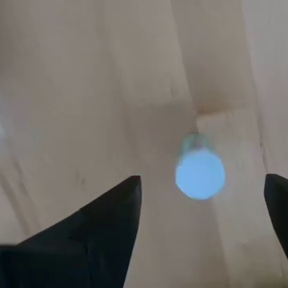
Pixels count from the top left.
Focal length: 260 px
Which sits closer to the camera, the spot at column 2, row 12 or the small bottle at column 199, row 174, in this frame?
the small bottle at column 199, row 174
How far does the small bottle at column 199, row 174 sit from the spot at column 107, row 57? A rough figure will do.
about 4 in
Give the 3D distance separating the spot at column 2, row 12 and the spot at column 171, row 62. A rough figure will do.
about 5 in
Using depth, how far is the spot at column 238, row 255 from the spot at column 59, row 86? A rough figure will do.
about 8 in
